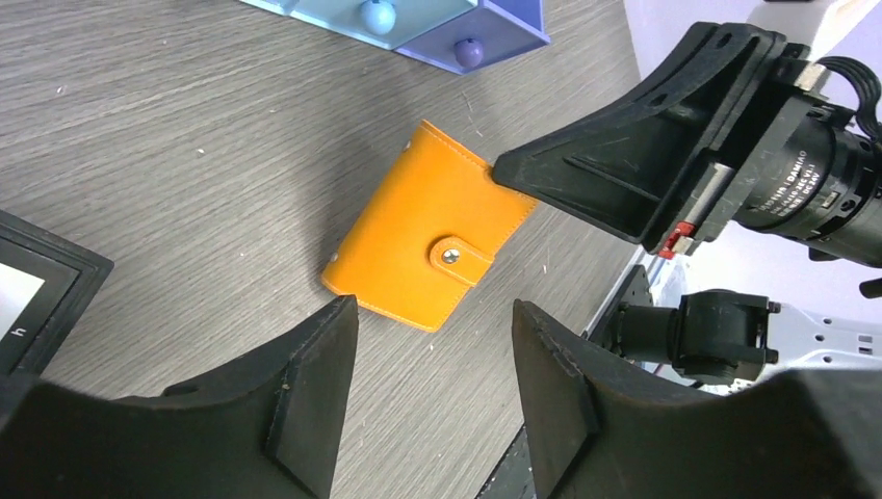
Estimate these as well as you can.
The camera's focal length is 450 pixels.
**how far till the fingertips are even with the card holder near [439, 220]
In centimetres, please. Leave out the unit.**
8.1

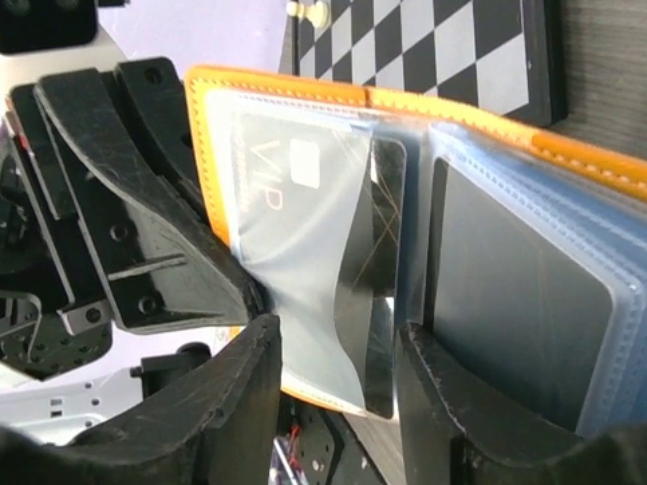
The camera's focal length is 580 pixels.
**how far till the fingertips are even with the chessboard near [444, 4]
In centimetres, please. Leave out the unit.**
25.1

